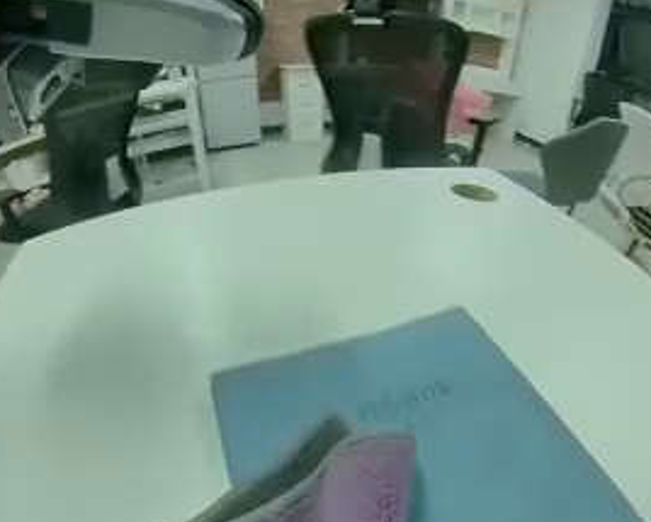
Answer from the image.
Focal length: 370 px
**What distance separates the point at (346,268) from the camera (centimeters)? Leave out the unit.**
27.9

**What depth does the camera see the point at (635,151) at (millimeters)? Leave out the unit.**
1411

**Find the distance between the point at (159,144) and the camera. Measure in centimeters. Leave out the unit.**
332.8

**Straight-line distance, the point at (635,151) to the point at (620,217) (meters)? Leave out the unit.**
0.302

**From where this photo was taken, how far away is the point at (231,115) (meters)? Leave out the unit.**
3.619

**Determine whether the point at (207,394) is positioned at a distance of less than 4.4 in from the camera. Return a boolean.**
False

